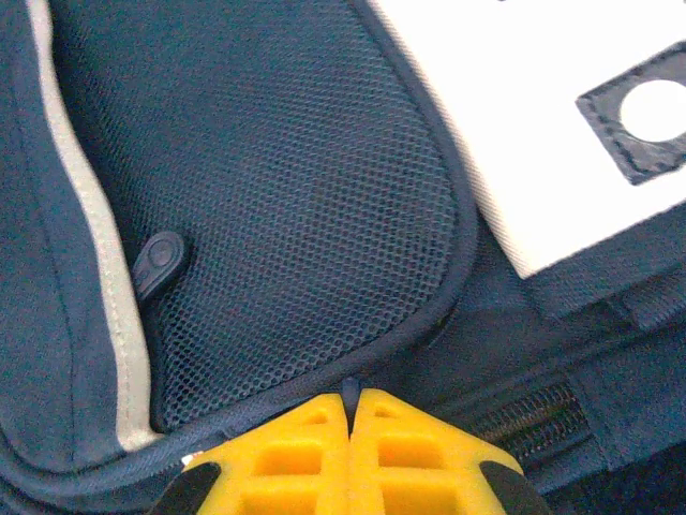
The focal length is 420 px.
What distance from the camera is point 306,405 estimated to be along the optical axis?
0.084 meters

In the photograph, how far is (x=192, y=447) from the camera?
10.0 cm

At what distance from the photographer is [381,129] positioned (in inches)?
4.27

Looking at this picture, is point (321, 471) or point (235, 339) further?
point (235, 339)

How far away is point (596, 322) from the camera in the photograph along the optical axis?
0.336ft

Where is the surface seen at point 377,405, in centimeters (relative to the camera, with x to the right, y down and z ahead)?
(0.7, 3.0, 8.4)

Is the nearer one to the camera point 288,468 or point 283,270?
point 288,468

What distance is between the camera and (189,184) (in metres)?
0.123

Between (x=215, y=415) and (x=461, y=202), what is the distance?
0.078 meters

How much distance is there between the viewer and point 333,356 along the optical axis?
0.097m

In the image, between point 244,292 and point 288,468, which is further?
point 244,292

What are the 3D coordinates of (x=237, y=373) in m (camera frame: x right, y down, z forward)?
(-0.026, 0.029, 0.102)

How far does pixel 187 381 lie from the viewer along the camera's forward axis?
107mm

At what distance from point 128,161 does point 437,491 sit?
0.129 meters

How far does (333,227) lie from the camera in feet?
0.345

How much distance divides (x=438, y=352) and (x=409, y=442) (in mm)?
42

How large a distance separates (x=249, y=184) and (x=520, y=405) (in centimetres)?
9.1

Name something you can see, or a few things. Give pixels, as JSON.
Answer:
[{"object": "mesh pocket", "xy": [300, 182]}]
